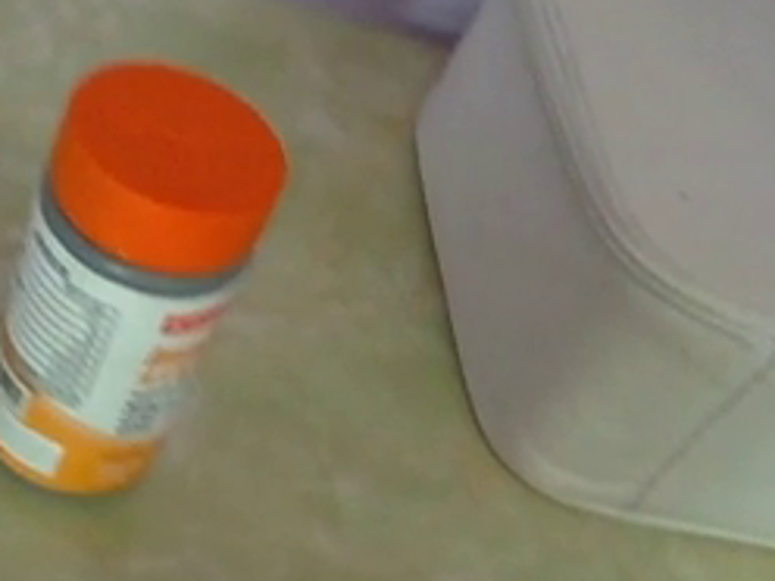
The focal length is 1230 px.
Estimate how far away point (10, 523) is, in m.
0.325
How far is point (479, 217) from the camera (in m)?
0.426
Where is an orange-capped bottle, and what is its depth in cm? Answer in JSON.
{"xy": [160, 188], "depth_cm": 26.0}
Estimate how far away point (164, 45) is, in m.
0.491
